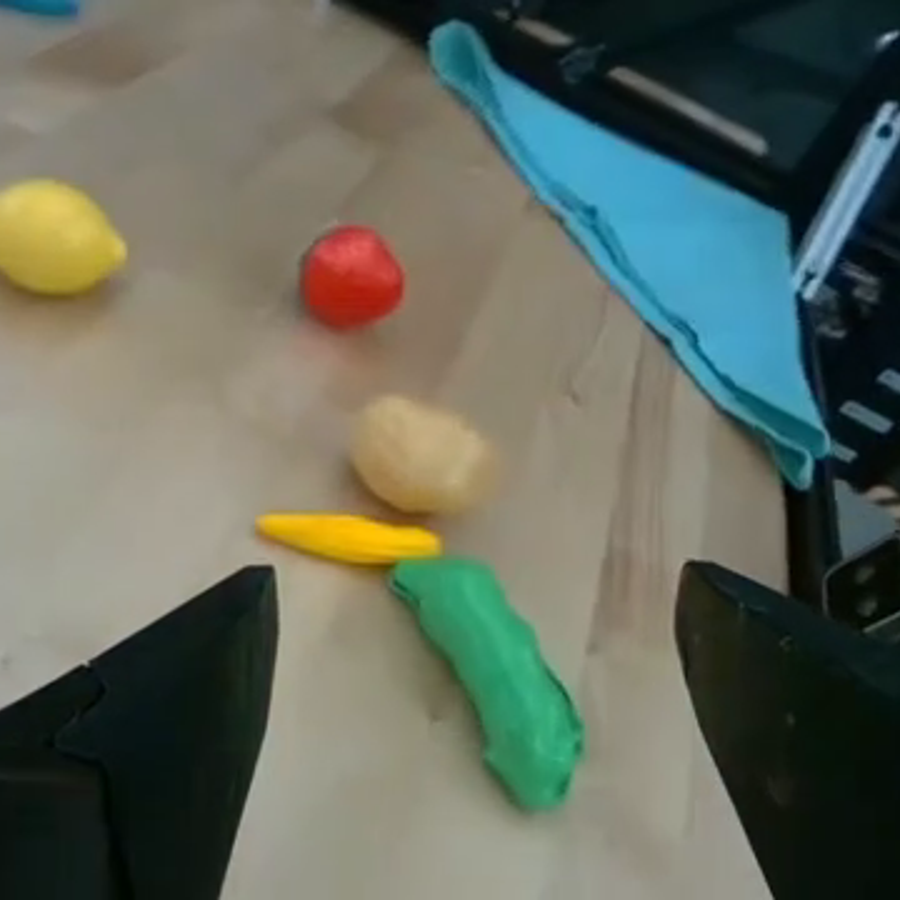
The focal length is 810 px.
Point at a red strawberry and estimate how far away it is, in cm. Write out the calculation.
Position in the image: (351, 263)
Edges: (304, 299), (393, 255)
Apparent size = sqrt((393 - 304)^2 + (299 - 255)^2) = 99 px
Actual size: about 4.4 cm
Distance = focal length * actual size / apparent size = 810 * 4.4 / 99 = 36.0 cm
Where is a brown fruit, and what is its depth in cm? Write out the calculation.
Position in the image: (421, 458)
Edges: (352, 437), (494, 484)
Apparent size = sqrt((494 - 352)^2 + (484 - 437)^2) = 150 px
Actual size: about 5.8 cm
Distance = focal length * actual size / apparent size = 810 * 5.8 / 150 = 31.3 cm
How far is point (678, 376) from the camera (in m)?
0.458
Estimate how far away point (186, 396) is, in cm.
31.9
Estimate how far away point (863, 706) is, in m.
0.068
